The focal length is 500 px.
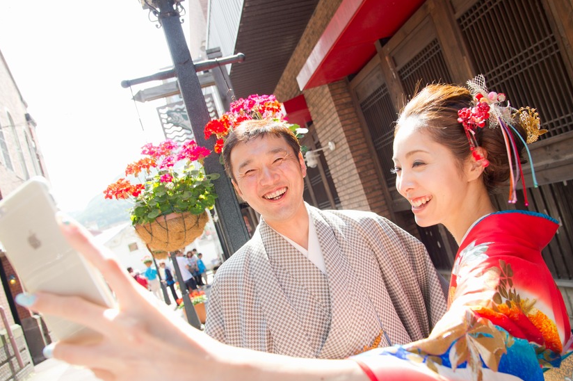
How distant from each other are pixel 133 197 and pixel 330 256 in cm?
169

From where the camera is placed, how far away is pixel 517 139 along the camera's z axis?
1782 millimetres

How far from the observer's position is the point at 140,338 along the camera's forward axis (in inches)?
27.8

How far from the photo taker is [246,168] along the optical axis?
230 centimetres

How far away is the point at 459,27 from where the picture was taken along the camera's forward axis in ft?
15.1

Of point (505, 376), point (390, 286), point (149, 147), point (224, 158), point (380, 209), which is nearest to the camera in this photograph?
point (505, 376)

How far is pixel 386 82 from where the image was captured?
608 cm

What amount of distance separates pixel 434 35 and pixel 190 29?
20.8 m

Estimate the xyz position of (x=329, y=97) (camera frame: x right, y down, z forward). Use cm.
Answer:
(65, -140, 742)

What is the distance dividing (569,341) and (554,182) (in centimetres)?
326

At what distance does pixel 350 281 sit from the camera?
1.97 meters

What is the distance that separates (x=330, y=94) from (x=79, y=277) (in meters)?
6.89

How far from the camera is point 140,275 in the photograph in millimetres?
19957

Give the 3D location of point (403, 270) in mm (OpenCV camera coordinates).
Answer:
(498, 338, 2088)

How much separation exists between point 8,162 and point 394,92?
12.2 meters

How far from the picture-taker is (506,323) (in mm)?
1019

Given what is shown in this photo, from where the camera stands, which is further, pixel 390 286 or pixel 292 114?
pixel 292 114

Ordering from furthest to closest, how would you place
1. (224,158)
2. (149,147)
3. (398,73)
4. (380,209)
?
(380,209) > (398,73) > (149,147) > (224,158)

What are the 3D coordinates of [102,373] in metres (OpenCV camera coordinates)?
(-0.26, 0.26, 0.72)

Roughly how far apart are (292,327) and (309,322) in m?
0.07

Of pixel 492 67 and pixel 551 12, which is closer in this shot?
pixel 551 12

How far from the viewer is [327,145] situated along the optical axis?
26.7 feet

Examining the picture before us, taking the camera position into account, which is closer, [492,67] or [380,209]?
[492,67]
